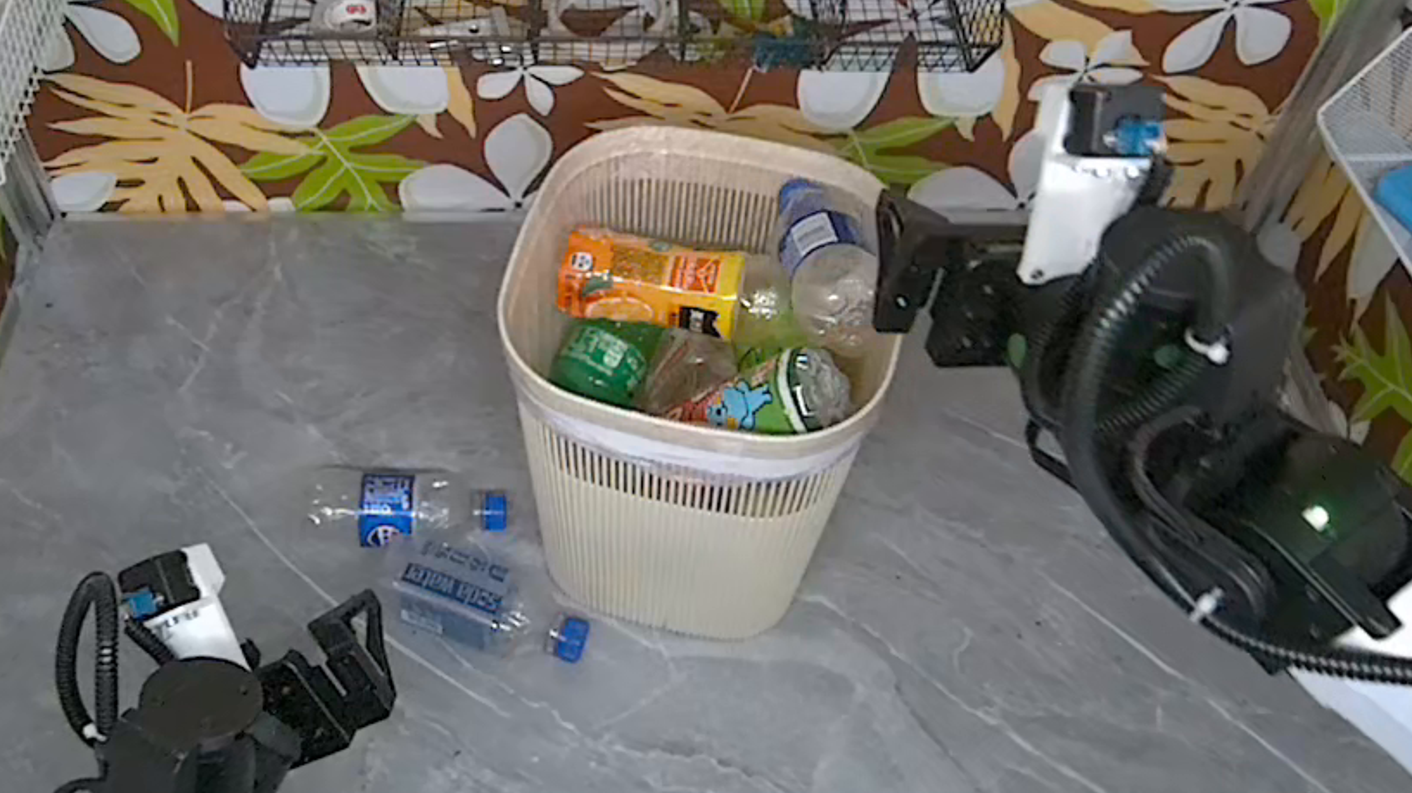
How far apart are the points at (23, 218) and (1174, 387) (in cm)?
108.3
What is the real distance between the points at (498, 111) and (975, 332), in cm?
66.4
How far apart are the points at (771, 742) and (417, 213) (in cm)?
62.7
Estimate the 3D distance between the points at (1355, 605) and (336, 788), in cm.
66.2
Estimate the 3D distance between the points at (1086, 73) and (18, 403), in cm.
98.8
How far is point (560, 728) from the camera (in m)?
0.913
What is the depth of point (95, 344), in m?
1.137
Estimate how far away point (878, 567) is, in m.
0.997
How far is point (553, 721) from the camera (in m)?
0.916
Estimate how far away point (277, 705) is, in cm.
69.7
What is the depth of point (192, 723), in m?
0.581
